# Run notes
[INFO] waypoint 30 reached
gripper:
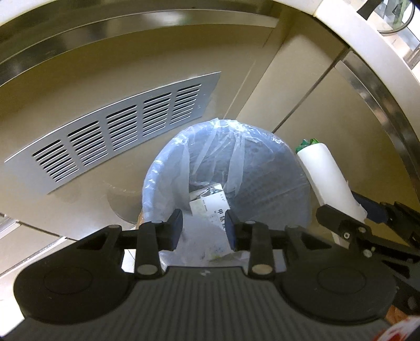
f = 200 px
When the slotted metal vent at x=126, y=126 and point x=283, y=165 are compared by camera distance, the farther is point x=283, y=165.
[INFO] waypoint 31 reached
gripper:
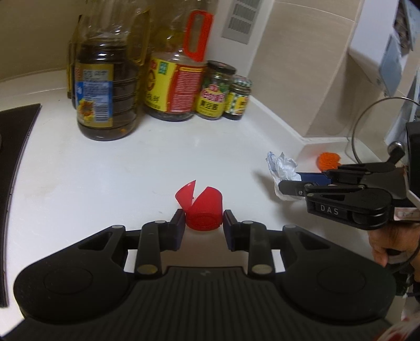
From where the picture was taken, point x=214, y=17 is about 13 in away.
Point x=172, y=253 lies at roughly 7 in from the camera.
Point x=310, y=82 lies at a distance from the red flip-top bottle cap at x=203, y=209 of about 13 in.
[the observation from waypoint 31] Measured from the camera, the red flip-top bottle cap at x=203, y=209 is 6 in away.
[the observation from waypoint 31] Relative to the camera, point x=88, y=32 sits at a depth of 7 in.
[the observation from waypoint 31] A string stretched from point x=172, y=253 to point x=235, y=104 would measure 14 in.
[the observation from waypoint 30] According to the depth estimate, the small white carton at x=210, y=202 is 16 in from the camera.
